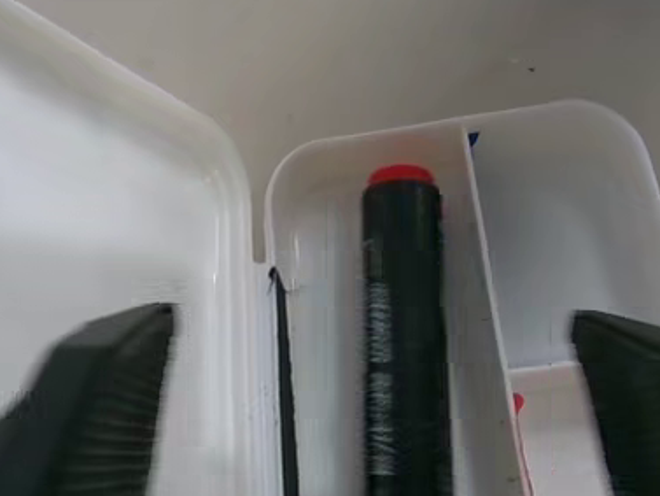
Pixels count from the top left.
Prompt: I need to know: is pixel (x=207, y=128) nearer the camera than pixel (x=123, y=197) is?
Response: No.

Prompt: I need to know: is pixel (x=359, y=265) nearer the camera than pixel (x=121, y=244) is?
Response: No.

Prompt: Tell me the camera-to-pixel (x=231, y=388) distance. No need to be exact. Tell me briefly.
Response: 15cm or so.

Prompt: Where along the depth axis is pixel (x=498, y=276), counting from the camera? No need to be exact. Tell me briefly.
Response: That's 17cm.

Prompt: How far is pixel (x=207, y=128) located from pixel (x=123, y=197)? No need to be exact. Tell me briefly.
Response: About 4cm, straight-line.

